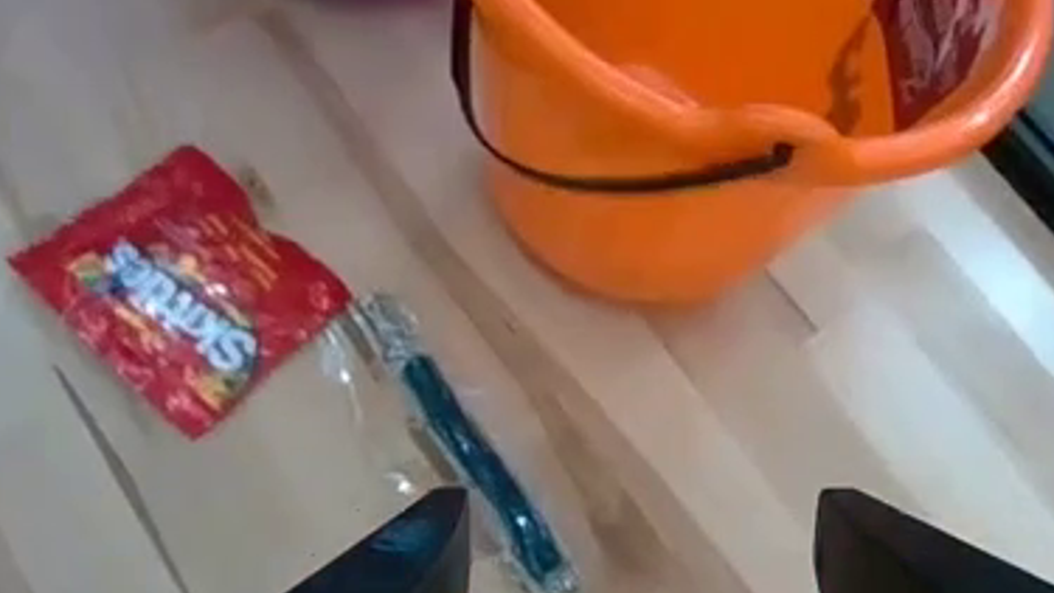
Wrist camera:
**Question:** Find the true width of the red packet at (195, 299).
**Answer:** Approximately 8.2 centimeters.

**Question:** Distance of the blue-wrapped stick at (543, 569) from the lens?
**Answer:** Approximately 28.9 centimeters.

**Question:** How long would a straight line from the blue-wrapped stick at (543, 569) to the red packet at (195, 299) be?
**Answer:** Approximately 14.3 centimeters.

